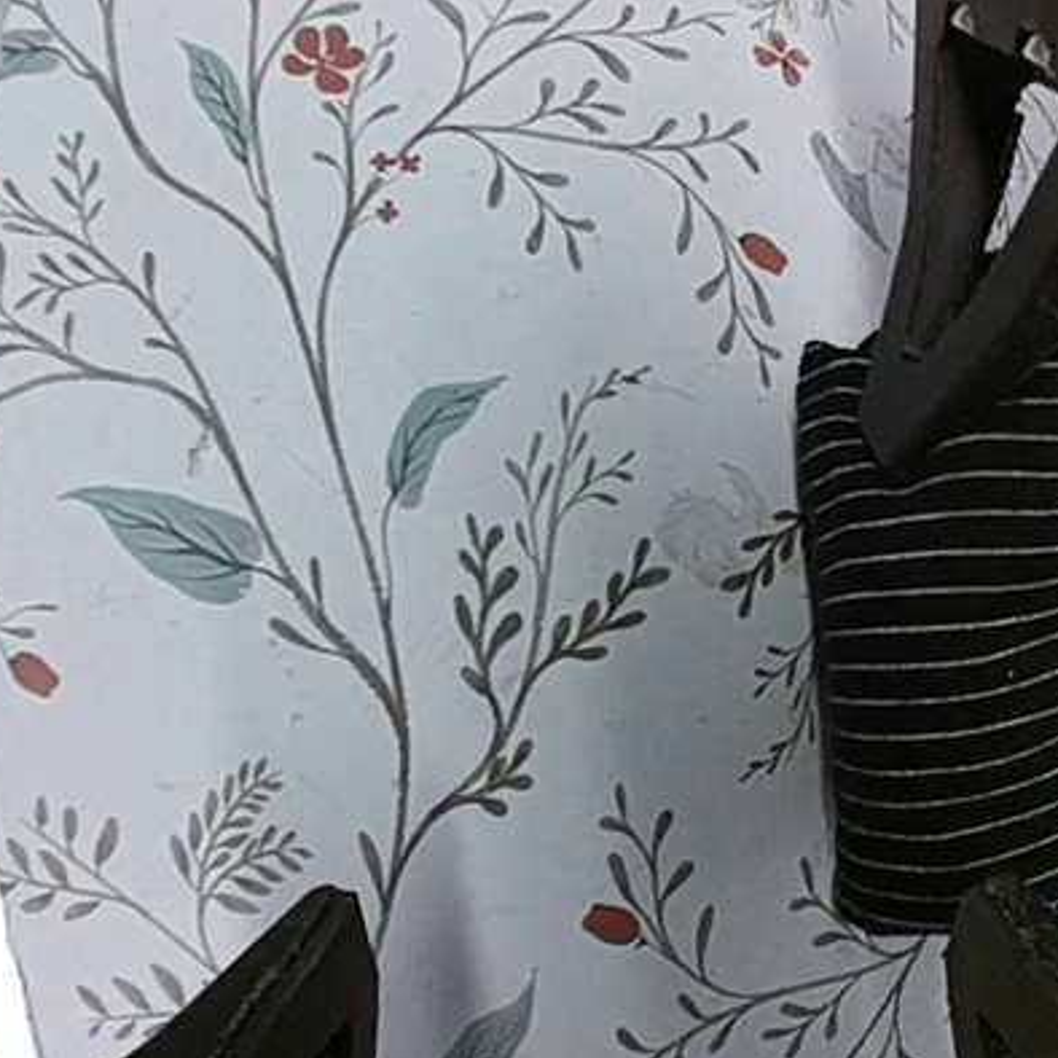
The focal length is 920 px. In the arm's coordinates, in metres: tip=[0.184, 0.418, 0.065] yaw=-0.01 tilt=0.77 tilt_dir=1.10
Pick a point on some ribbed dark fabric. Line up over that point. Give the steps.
Ribbed dark fabric: pixel (1027, 602)
Where the gripper would land: (534, 851)
Error right in the image ≈ 0.054 m
Error up in the image ≈ 0.037 m
Image right, in the arm's axes = (cos(yaw), sin(yaw)) = (cos(-0.01), sin(-0.01)) = (1.000, -0.010)
Image up, in the arm's axes = (-sin(yaw), cos(yaw)) = (0.010, 1.000)
Move = error right × image right + error up × image up = 0.054 × (1.000, -0.010) + 0.037 × (0.010, 1.000) = (0.054, 0.036) m
New position = tip + move = (0.184, 0.418) + (0.054, 0.036) = (0.238, 0.454) m
Distance to move = √(0.054² + 0.036²) = 0.065 m
Already lined up (within 0.02 m)? 0.065 ≥ 0.02, so no
